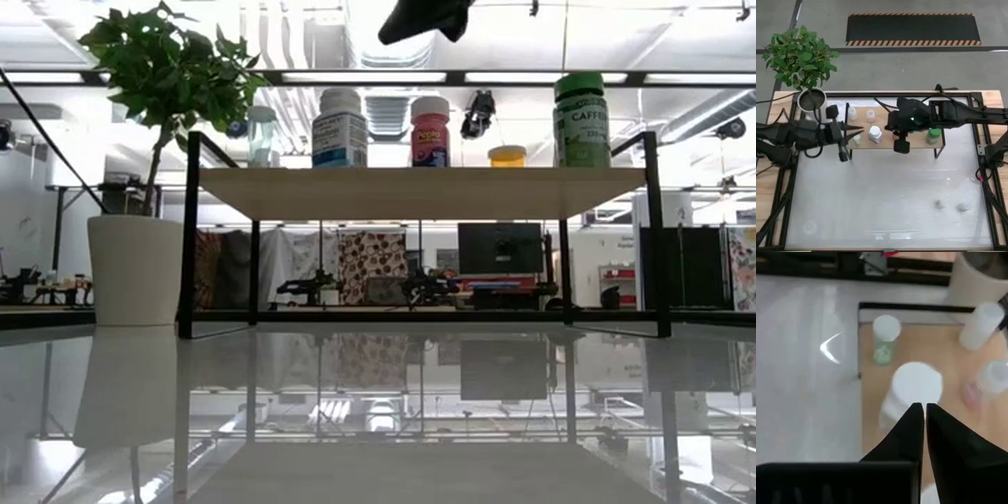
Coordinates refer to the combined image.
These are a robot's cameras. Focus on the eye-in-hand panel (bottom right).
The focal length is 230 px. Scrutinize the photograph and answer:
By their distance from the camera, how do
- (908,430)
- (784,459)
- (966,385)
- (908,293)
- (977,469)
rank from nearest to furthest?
(977,469)
(908,430)
(966,385)
(784,459)
(908,293)

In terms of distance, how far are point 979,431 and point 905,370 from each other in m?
0.13

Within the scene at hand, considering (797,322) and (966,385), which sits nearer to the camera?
(966,385)

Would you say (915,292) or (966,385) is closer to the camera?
(966,385)

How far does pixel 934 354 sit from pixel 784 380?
0.27m

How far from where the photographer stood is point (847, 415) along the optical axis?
39.3 centimetres

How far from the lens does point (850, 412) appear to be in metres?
0.40

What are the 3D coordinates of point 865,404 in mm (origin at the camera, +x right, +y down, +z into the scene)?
(-17, 29, 247)

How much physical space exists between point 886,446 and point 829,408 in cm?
34.4

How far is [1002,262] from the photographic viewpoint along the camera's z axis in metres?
0.42

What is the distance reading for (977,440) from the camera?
68 mm

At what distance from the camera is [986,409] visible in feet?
0.83

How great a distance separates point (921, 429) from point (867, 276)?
526 millimetres

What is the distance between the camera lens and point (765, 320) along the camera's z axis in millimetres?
472

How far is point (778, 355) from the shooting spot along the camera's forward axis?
43.9 centimetres

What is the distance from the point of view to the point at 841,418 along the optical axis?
0.39 m

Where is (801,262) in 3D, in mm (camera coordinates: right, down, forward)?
(-181, -260, 533)
